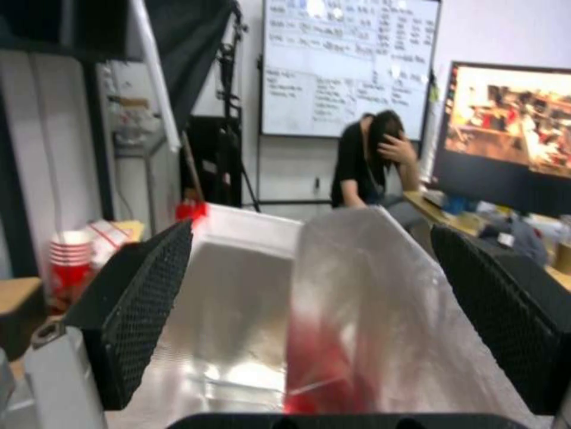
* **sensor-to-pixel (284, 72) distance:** 235 cm
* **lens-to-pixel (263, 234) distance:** 31 cm
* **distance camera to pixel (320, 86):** 243 cm
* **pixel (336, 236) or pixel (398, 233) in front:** pixel (398, 233)
